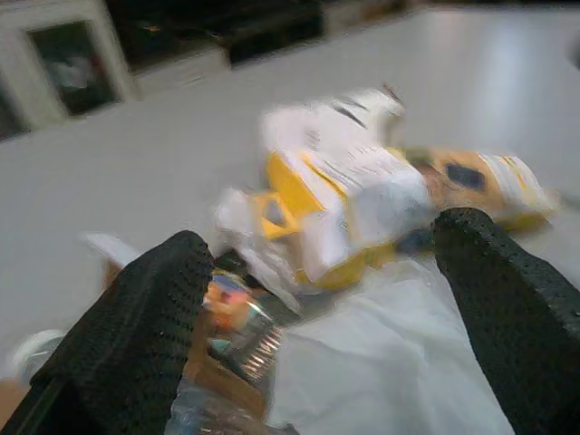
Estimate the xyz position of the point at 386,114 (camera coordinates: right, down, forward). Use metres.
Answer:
(0.079, -0.087, 0.310)

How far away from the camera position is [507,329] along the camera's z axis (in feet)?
0.23

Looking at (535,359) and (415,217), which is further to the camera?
(415,217)

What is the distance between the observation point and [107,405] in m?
0.06

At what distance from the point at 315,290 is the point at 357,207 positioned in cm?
5.2

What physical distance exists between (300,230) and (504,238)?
0.434ft

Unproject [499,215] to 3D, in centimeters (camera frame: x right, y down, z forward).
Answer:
(12.9, -0.2, 22.9)

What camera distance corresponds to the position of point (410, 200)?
0.21 meters

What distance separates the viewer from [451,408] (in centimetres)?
14.5

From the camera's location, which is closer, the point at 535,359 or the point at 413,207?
the point at 535,359

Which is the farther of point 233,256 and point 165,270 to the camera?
point 233,256

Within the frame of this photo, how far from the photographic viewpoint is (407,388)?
0.481 feet

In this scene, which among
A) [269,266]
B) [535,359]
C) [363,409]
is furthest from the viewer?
[269,266]

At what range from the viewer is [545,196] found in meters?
0.24

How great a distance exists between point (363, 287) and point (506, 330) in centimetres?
13.3

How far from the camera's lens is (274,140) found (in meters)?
0.32

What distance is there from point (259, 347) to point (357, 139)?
0.19 m

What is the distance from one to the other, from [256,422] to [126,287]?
0.09 meters

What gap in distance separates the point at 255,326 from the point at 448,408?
91mm

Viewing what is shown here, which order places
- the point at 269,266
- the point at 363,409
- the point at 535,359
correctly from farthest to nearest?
the point at 269,266 > the point at 363,409 > the point at 535,359

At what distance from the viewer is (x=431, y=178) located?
0.22 meters

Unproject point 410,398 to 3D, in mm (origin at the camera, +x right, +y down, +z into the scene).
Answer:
(47, 71, 145)

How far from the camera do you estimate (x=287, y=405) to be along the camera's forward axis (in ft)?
0.44
